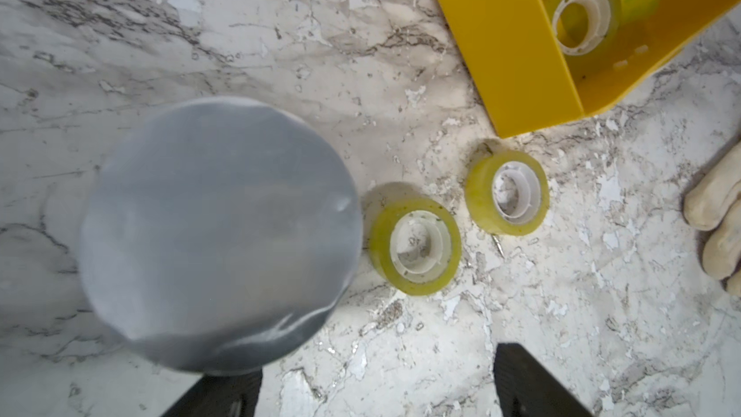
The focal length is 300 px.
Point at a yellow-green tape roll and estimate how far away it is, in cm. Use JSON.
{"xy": [415, 238], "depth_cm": 17.6}
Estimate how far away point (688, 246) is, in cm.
25.1
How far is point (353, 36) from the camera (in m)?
0.17
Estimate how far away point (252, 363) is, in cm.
6.9
